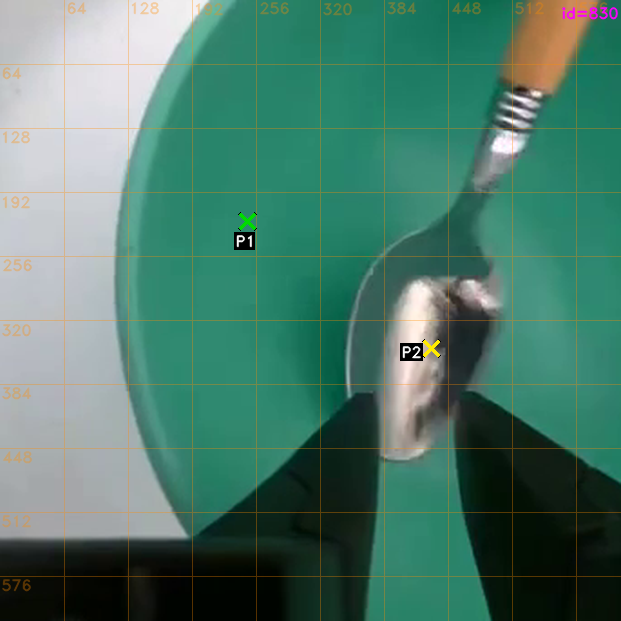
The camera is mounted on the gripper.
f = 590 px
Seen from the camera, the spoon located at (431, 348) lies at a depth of 11.2 cm.
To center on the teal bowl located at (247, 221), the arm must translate left.
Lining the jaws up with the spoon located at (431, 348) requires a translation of 0.1 cm to the right and 1.0 cm up.
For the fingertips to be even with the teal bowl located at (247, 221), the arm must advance 2.5 cm.
